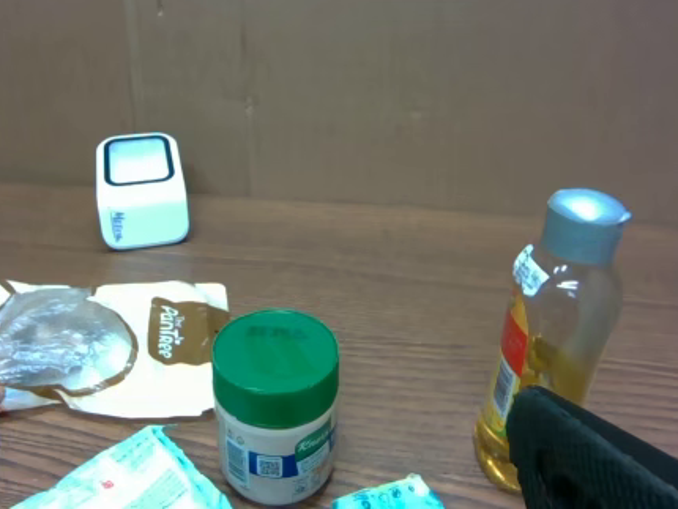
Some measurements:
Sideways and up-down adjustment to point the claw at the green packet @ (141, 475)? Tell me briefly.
Approximately 6 cm left and 16 cm down.

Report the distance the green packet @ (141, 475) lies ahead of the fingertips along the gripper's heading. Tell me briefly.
Around 11 cm forward.

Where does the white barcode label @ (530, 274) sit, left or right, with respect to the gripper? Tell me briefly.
Hmm, right.

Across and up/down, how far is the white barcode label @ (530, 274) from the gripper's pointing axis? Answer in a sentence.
You'd move 13 cm right and 5 cm down.

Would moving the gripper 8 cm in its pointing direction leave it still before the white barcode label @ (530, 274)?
yep

